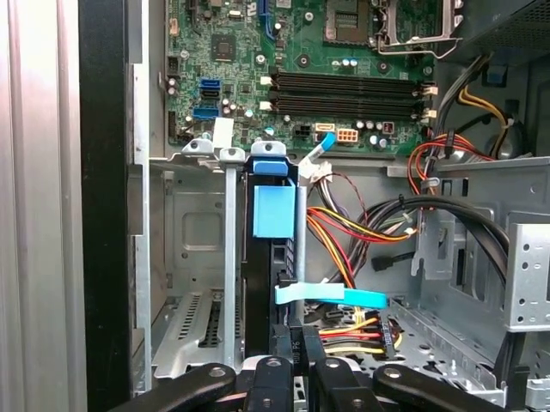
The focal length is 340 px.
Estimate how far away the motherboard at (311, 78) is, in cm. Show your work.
Real size: about 24.2 cm
Opposite edges: (166, 78), (431, 78)
Size in pixels = 431 - 166 = 265 px
Depth = focal length * real size / size in pixels = 340 * 24.2 / 265 = 31.0 cm
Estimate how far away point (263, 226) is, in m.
0.171
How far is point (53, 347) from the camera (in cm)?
31.9
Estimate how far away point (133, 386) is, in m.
0.158
